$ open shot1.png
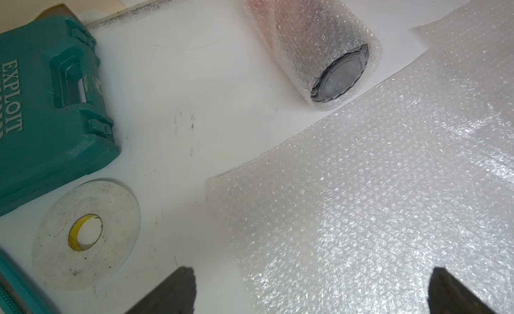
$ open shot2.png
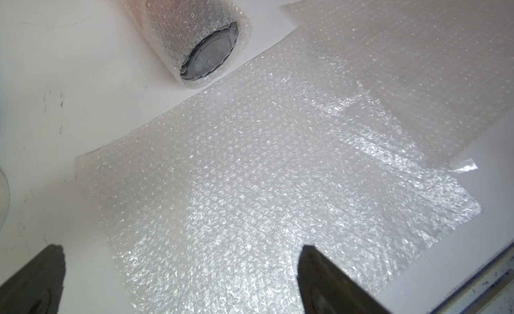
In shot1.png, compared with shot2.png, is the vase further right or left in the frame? right
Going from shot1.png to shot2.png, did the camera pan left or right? right
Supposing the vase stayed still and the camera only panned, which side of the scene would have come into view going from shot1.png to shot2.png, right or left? right
